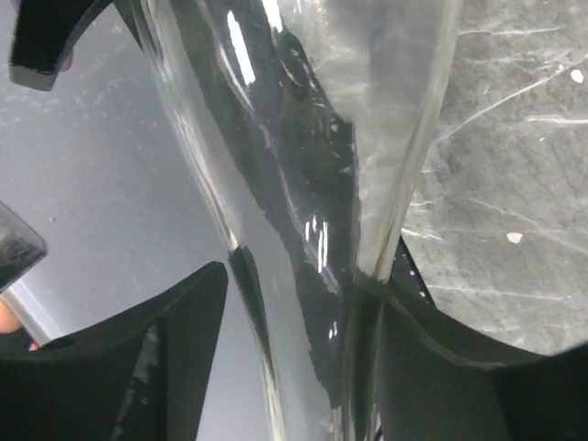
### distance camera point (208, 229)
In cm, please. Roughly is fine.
37 centimetres.

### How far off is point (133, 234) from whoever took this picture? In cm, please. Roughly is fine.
41 centimetres.

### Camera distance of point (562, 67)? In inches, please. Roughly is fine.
9 inches.

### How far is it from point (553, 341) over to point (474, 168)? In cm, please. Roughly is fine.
15 centimetres.

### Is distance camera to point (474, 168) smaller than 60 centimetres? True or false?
True.

